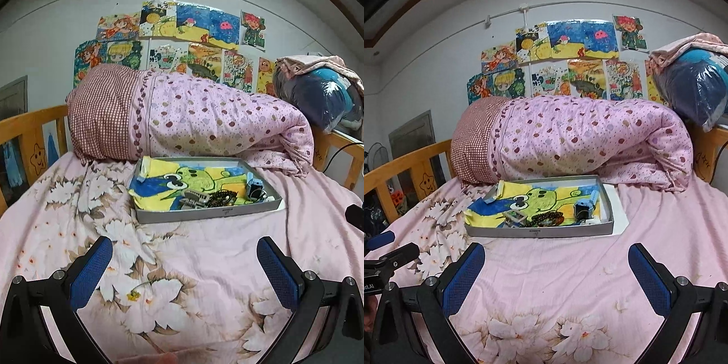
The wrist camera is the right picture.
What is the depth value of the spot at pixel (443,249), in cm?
31.4 centimetres

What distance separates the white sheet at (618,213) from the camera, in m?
0.393 metres

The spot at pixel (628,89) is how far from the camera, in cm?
102.3 centimetres

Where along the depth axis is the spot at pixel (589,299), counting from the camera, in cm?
20.0 centimetres

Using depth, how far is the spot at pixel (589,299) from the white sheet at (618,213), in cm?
24.4 centimetres

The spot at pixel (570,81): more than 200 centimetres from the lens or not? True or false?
false

